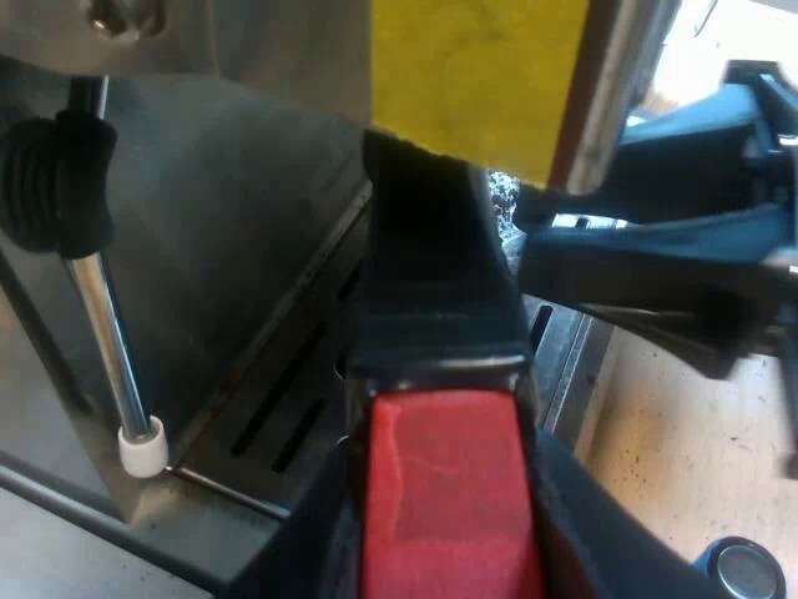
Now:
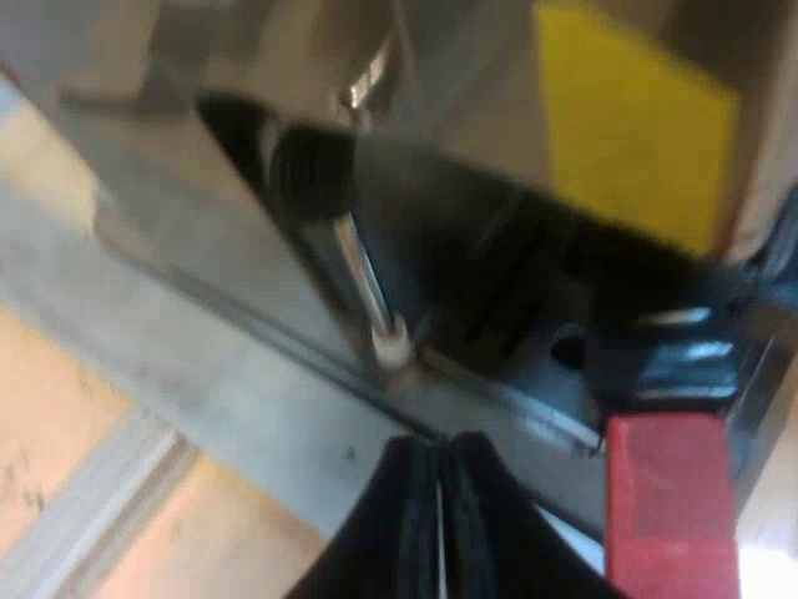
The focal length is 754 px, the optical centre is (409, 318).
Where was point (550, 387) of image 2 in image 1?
hidden
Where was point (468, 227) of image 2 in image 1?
[236, 331]
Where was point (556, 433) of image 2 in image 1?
hidden
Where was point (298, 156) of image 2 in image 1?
[33, 157]
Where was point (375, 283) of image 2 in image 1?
[126, 363]
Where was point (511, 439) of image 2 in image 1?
hidden
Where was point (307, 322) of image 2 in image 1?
[29, 439]
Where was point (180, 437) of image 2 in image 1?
out of view
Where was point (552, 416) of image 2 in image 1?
hidden
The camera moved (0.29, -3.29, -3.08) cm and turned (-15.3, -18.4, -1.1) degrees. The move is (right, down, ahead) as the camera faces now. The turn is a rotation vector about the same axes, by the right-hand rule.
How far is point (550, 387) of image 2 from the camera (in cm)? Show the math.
In image 1: hidden, so can't triangulate
Depth by eye ≈ 27.6 cm
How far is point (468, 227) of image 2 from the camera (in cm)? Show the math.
In image 1: (236, 331)
Lens distortion: small
With the camera's turn undone = (236, 331) rotated by (15.3, 18.4, 1.1) degrees = (483, 125)
Shift in y = 125 - 227 = -102 px
Pixels from centre = 125 - 318 = -193 px
Depth = (focal length * move down - pixels from centre * move ahead) / shift = (754 * (-3.29) - (-193) * (-3.08)) / (-102) = (-2480.66 - 594.44) / (-102) = -3075.1 / (-102) = 30.1 cm
